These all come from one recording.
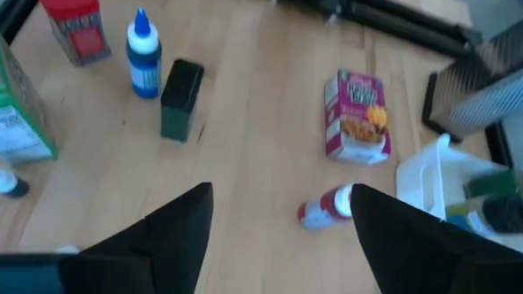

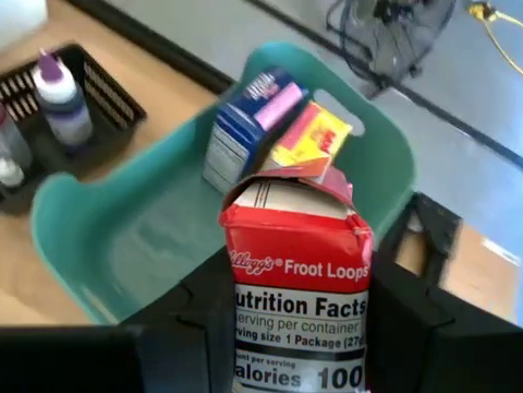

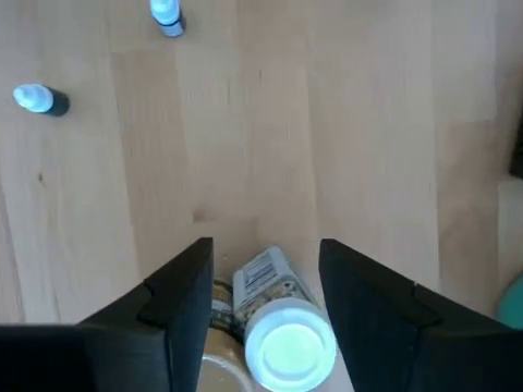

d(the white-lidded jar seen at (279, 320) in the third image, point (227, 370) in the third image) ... 3.4 centimeters
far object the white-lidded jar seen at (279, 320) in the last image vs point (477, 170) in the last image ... point (477, 170) in the last image
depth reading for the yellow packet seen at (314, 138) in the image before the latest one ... 27.8 centimeters
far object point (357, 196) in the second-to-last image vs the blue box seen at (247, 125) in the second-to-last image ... point (357, 196) in the second-to-last image
